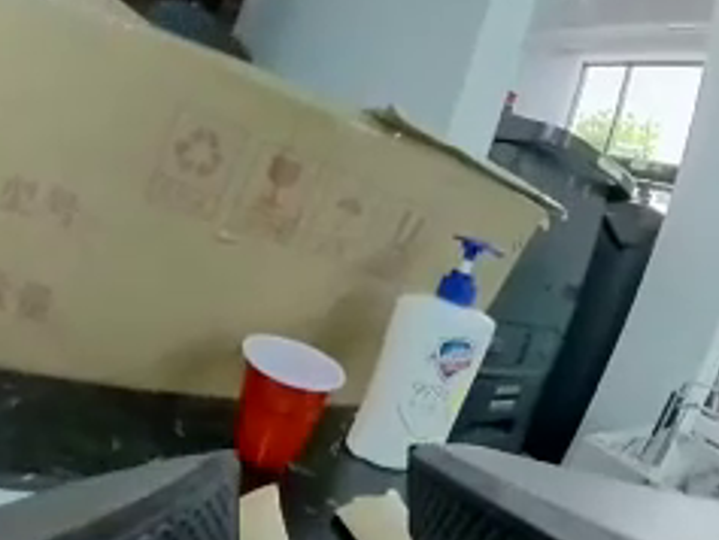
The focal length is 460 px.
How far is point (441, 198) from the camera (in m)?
0.380
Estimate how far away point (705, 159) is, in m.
0.989
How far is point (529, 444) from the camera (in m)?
1.283
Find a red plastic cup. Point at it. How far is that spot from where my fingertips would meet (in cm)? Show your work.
Where the fingertips would meet: pixel (344, 444), depth ≈ 11.0 cm
Red plastic cup: pixel (289, 386), depth ≈ 29.2 cm
Forward = object depth − fingertip depth = 29.2 − 11.0 = 18.2 cm
Right of the fingertips ≈ -2.3 cm
Down from the fingertips ≈ 4.7 cm
Distance = √(forward² + right² + down²) = √(18.2² + (-2.3)² + 4.7²) = 18.9 cm
